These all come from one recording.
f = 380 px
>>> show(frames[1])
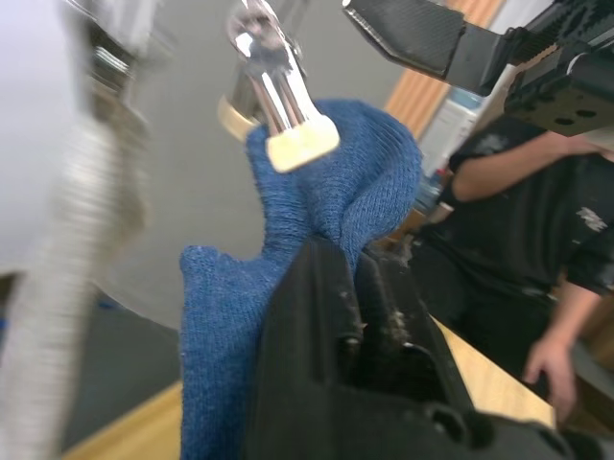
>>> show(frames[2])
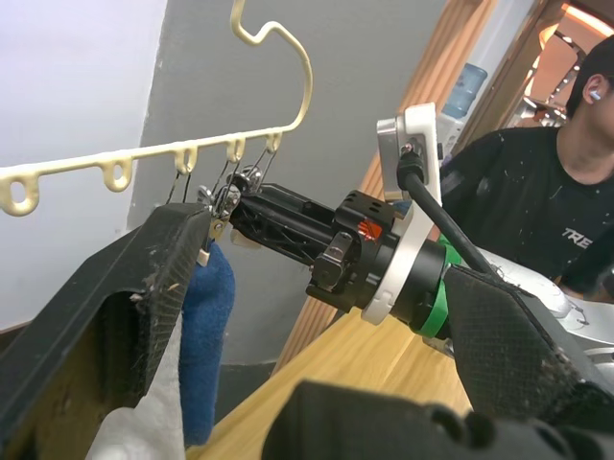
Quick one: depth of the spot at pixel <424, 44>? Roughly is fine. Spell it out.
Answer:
Sixty-two centimetres.
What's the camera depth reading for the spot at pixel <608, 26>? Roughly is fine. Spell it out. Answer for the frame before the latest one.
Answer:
Ten centimetres.
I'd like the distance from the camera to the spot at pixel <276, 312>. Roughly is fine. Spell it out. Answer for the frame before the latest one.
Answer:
Seven centimetres.
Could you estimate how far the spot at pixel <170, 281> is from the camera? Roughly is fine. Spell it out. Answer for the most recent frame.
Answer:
Seven centimetres.
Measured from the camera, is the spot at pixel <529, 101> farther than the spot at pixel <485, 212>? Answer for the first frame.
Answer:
Nope.
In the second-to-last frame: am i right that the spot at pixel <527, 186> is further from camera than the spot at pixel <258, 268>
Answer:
Yep.
